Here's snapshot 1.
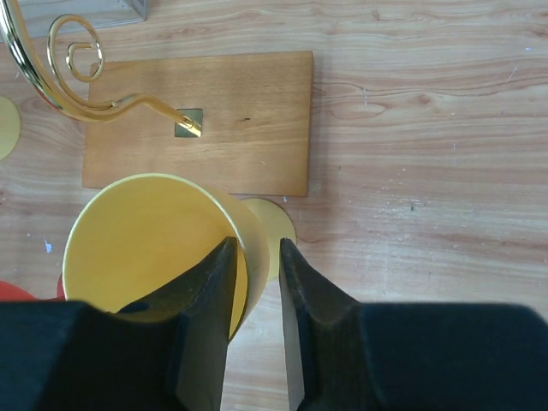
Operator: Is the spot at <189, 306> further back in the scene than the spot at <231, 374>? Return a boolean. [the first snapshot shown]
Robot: False
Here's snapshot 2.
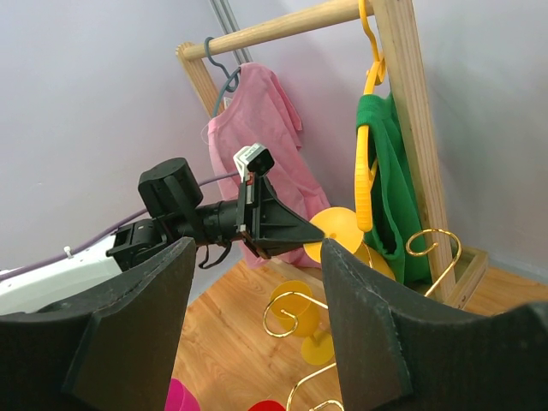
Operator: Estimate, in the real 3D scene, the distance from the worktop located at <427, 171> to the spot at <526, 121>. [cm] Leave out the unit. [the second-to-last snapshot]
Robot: 8.1
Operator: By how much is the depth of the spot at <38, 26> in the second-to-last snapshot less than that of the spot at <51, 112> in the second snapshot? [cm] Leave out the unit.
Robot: 36.4
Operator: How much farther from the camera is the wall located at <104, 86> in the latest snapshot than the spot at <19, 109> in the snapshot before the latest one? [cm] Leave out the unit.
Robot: 39.2
